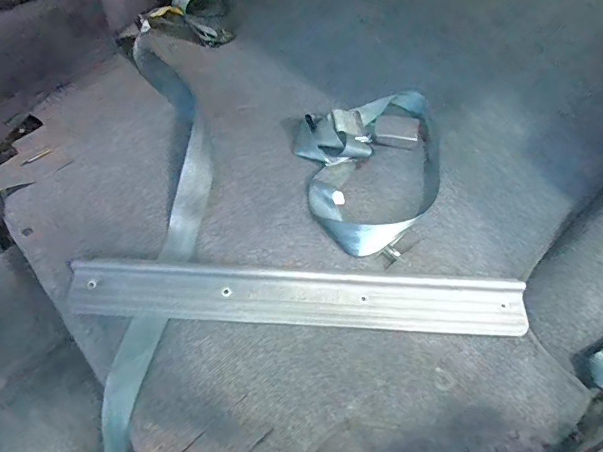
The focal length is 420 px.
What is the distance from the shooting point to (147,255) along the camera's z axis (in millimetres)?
590

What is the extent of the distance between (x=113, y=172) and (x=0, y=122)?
173mm

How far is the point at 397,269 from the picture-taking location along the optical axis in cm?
59.6

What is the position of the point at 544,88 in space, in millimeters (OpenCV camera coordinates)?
(472, -268, 814)

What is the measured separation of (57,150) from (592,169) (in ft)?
2.866

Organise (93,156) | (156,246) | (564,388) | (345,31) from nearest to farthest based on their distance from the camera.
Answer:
(564,388) < (156,246) < (93,156) < (345,31)

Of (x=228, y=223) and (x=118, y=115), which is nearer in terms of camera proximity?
(x=228, y=223)

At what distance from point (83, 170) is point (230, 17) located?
0.449 m

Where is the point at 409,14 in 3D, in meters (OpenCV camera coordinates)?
(0.230, -0.449, 0.890)

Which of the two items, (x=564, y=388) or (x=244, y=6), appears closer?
(x=564, y=388)

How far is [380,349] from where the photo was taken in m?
0.539

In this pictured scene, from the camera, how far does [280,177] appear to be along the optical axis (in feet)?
2.229

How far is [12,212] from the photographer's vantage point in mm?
620

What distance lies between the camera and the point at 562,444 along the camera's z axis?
0.485 metres

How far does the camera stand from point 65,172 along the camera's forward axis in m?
0.665

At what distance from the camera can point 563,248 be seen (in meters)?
0.560

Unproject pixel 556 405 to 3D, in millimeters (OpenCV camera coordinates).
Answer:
(303, 214, 498)

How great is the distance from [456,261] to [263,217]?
29.2 cm

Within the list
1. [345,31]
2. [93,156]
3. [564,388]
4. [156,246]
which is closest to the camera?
[564,388]

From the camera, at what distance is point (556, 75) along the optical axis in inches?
33.04

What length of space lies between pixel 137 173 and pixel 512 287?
1.919 feet

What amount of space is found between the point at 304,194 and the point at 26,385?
1.696ft
